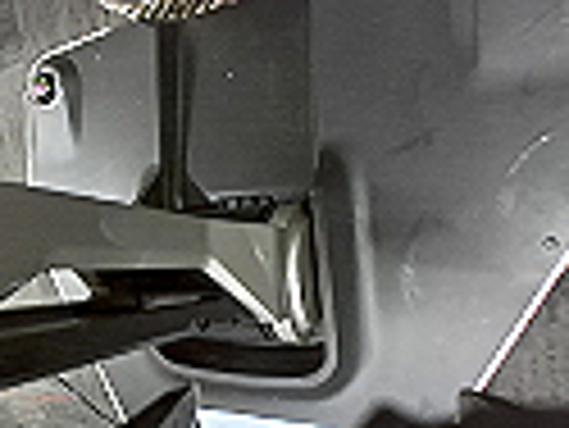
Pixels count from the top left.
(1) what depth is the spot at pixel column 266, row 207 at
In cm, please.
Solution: ~37.3 cm
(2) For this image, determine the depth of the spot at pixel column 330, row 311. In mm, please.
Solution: ~379 mm
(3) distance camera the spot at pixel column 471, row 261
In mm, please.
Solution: ~356 mm
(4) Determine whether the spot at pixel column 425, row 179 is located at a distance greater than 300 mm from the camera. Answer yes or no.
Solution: Yes
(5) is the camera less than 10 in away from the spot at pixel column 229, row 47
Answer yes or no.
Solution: No
